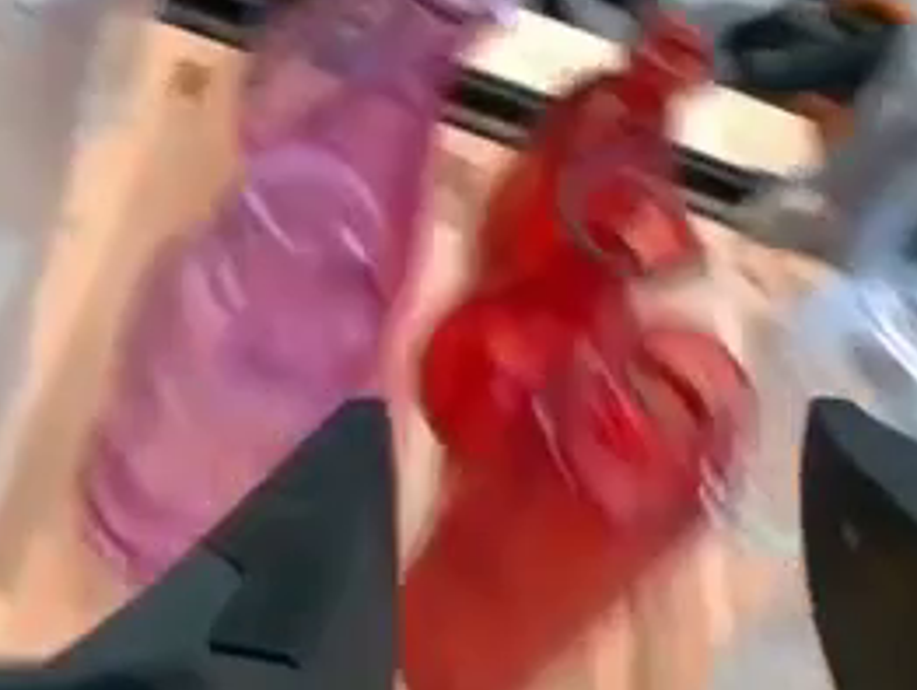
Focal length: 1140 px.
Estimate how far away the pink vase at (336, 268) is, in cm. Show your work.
Physical span: about 4.8 cm
Opposite edges: (220, 213), (400, 299)
Span in pixels = sqrt((400 - 220)^2 + (299 - 213)^2) = 199 px
Depth = focal length * physical span / span in pixels = 1140 * 4.8 / 199 = 27.5 cm
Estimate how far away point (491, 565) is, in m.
0.284
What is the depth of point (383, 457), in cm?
9.3
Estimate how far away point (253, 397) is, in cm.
26.9
